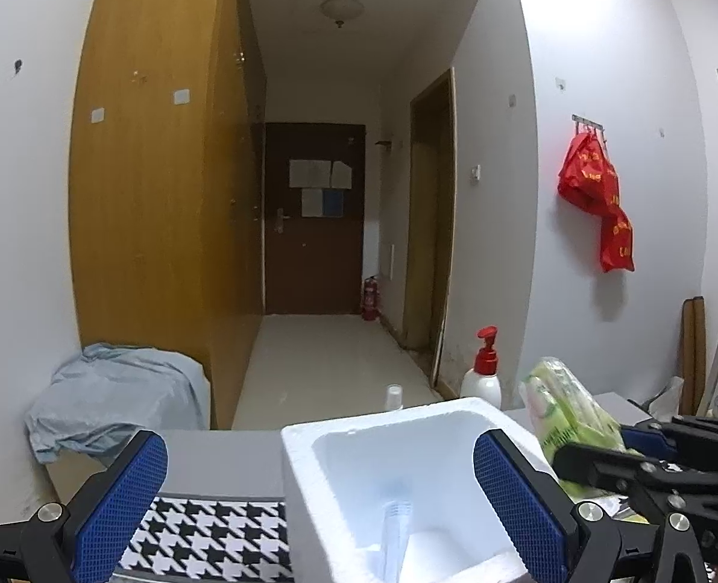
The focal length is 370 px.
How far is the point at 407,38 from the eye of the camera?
245.3 cm

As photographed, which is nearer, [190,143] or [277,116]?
[190,143]

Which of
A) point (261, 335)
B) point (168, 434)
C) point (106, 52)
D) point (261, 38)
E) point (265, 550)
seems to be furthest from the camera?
point (261, 335)

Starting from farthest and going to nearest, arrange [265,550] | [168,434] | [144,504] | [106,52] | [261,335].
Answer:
[261,335]
[106,52]
[168,434]
[265,550]
[144,504]

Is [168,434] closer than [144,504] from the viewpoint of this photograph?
No

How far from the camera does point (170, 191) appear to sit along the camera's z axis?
1.190 metres

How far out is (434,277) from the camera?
2701 mm

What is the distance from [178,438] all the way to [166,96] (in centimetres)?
123.5

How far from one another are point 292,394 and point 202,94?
1.741 metres

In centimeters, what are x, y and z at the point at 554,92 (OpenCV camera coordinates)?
(84.5, -85.3, 125.4)

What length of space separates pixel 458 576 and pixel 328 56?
12.008ft

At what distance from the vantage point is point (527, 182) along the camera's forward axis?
1.395 meters

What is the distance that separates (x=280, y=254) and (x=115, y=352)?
2688 millimetres

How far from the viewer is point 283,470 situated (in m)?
0.238

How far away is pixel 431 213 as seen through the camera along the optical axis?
280.0 centimetres

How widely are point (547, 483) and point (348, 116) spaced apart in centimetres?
404.1

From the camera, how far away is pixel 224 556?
27.6 centimetres

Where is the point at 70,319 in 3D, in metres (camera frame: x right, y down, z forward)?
(-1.142, 0.086, 1.149)

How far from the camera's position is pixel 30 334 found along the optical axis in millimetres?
870

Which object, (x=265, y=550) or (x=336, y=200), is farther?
(x=336, y=200)

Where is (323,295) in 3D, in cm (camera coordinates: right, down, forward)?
(-38.0, 3.9, 397.8)

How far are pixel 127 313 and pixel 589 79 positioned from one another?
2251mm

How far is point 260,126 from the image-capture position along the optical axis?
3.149 metres
